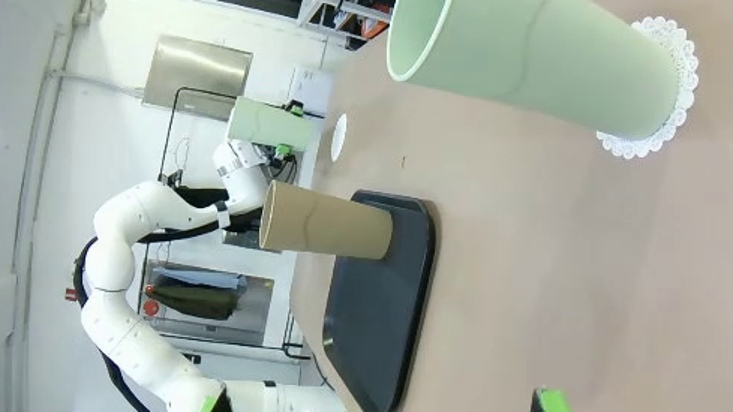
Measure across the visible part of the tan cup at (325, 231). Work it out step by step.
Real size ≈ 6.8 cm
Endpoints: (321, 252), (332, 197)
Apparent size = √((332 - 321)² + (252 - 197)²) = 56 px
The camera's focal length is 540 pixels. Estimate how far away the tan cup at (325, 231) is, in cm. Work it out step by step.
Distance from the camera = focal length · real size / apparent size = 540 · 6.8 / 56 = 65.6 cm
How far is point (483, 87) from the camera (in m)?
0.262
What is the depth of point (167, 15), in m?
4.068
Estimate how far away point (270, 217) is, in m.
0.624
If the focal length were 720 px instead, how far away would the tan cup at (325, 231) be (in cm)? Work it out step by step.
Distance from the camera = focal length · real size / apparent size = 720 · 6.8 / 56 = 87.4 cm
